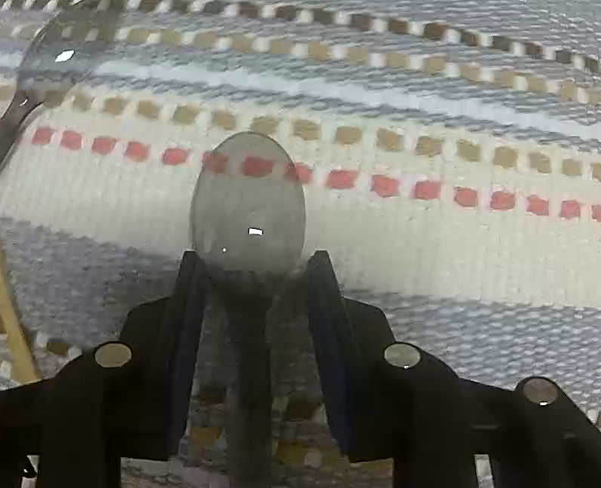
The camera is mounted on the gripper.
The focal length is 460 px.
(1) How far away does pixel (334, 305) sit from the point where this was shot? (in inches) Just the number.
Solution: 4.1
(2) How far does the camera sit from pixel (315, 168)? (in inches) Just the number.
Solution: 5.4
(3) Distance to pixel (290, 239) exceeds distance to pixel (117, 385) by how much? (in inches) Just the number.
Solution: 2.2
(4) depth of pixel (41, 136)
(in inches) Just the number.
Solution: 5.6
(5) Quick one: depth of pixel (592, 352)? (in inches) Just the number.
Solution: 5.1
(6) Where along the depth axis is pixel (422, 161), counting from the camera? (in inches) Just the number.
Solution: 5.4
